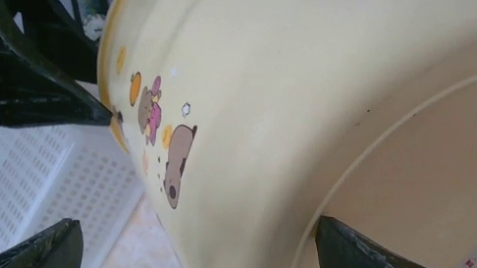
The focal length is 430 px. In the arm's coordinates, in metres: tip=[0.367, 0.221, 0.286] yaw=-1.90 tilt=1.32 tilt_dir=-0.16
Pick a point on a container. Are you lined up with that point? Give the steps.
Container: at (363, 80)
Going straight down, the gripper lands at: (206, 228)
Error right in the image ~ 0.064 m
Error up in the image ~ 0.030 m
Image right, in the arm's axes = (cos(yaw), sin(yaw)) = (cos(-1.90), sin(-1.90)) = (-0.323, -0.946)
Image up, in the arm's axes = (-sin(yaw), cos(yaw)) = (0.946, -0.323)
Move = error right * image right + error up * image up = 0.064 * (-0.323, -0.946) + 0.030 * (0.946, -0.323) = (0.008, -0.070) m
New position = tip + move = (0.367, 0.221) + (0.008, -0.070) = (0.375, 0.151) m
Length of the move = sqrt(0.008**2 + (-0.070)**2) = 0.070 m
Lined up (within 0.02 m)? 0.070 >= 0.02, so no
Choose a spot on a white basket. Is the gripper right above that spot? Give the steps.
White basket: at (27, 178)
Going straight down, the gripper lands at: (206, 228)
Error right in the image ~ -0.358 m
Error up in the image ~ 0.148 m
Image right, in the arm's axes = (cos(yaw), sin(yaw)) = (cos(-1.90), sin(-1.90)) = (-0.323, -0.946)
Image up, in the arm's axes = (-sin(yaw), cos(yaw)) = (0.946, -0.323)
Move = error right * image right + error up * image up = -0.358 * (-0.323, -0.946) + 0.148 * (0.946, -0.323) = (0.256, 0.291) m
New position = tip + move = (0.367, 0.221) + (0.256, 0.291) = (0.623, 0.512) m
Length of the move = sqrt(0.256**2 + 0.291**2) = 0.388 m
Lined up (within 0.02 m)? 0.388 >= 0.02, so no
